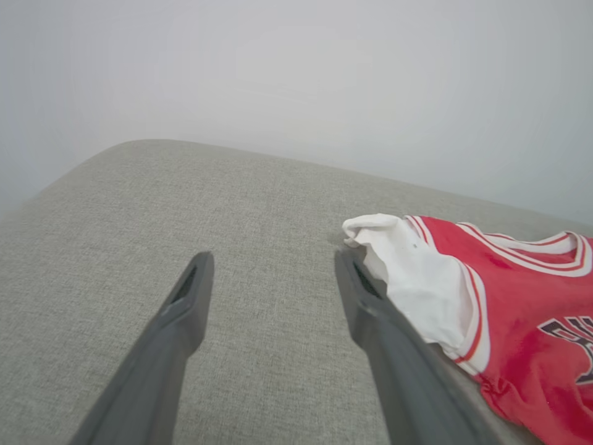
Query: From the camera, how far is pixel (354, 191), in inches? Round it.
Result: The range from the camera to pixel (354, 191) is 15 inches.
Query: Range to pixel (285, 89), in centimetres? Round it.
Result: In this image, the depth of pixel (285, 89) is roughly 50 centimetres.
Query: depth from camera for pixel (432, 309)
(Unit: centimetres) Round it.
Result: From where the picture was taken, pixel (432, 309) is about 22 centimetres away.
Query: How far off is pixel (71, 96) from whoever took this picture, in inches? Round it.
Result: The depth of pixel (71, 96) is 20 inches.
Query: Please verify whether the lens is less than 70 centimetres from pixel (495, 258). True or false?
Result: True
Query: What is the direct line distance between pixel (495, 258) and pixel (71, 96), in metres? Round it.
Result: The segment joining pixel (495, 258) and pixel (71, 96) has a length of 0.67 metres.
